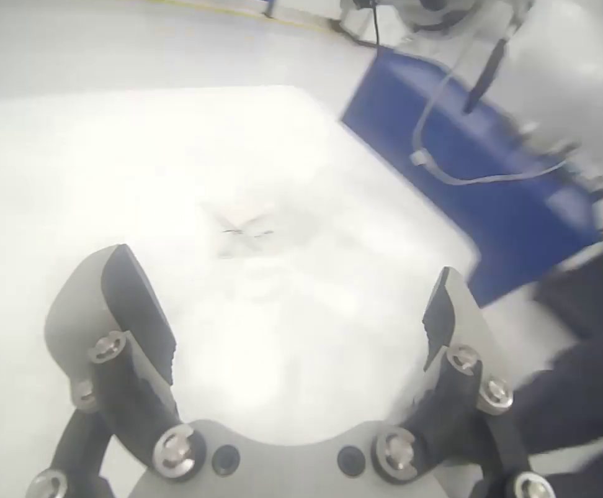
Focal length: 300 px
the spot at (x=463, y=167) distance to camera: 67 centimetres
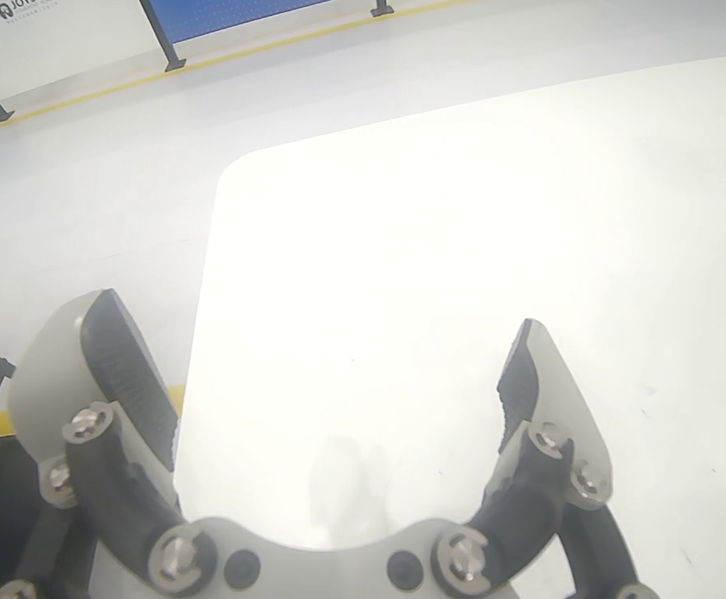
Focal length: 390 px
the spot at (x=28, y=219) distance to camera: 185 centimetres
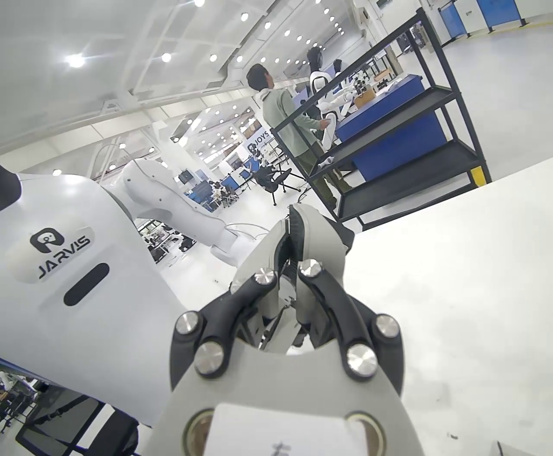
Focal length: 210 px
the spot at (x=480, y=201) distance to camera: 46 centimetres
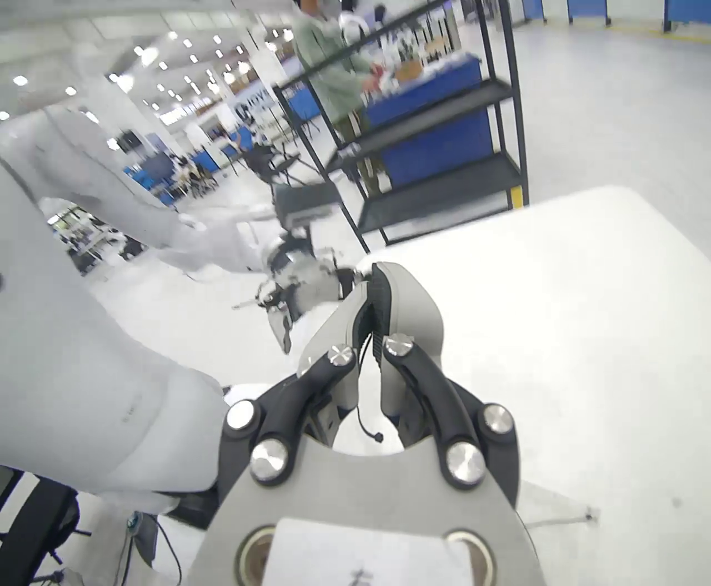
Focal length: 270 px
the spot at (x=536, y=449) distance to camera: 28 centimetres
